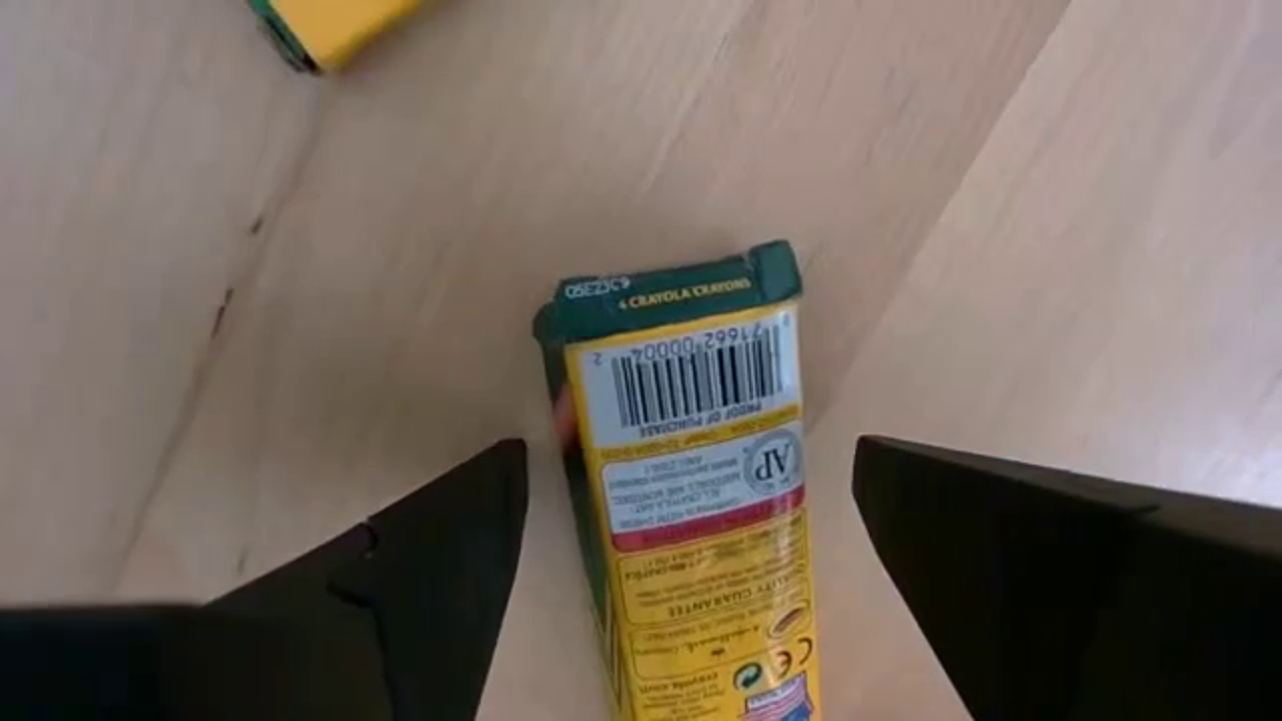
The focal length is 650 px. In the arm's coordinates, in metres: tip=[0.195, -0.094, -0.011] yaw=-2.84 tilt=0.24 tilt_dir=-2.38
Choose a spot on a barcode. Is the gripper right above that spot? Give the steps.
Barcode: pixel (678, 387)
Going straight down, the gripper lands at: (700, 466)
Offset right in the picture ≈ -0.006 m
Offset up in the picture ≈ 0.017 m
Picture right, in the arm's axes = (cos(yaw), sin(yaw)) = (cos(-2.84), sin(-2.84)) = (-0.955, -0.297)
Picture up, in the arm's axes = (-sin(yaw), cos(yaw)) = (0.297, -0.955)
Move = offset right × picture right + offset up × picture up = -0.006 × (-0.955, -0.297) + 0.017 × (0.297, -0.955) = (0.011, -0.014) m
Target = tip + move = (0.195, -0.094) + (0.011, -0.014) = (0.206, -0.108) m
Distance to move = √(0.011² + (-0.014)²) = 0.018 m
Lined up (within 0.02 m)? 0.018 < 0.02, so yes
